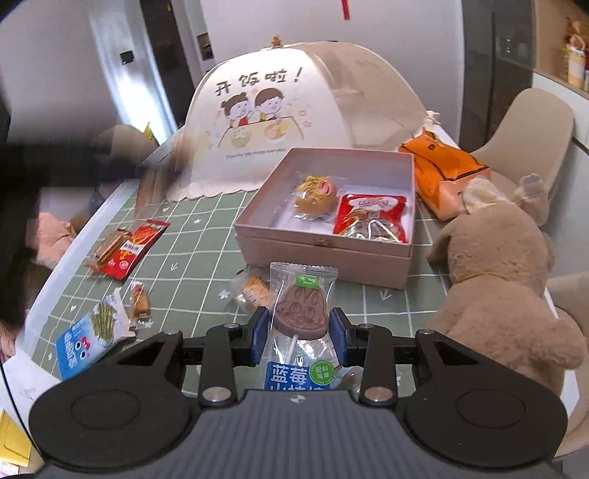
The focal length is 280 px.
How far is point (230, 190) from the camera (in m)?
0.485
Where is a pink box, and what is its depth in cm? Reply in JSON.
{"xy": [364, 261], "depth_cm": 27.1}
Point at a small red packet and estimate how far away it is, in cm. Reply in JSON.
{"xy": [364, 217], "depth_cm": 34.4}
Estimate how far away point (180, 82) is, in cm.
302.5
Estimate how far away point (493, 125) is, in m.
1.199
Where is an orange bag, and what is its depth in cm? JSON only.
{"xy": [444, 168], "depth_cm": 32.3}
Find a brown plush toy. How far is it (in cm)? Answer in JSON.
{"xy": [496, 310], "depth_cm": 15.1}
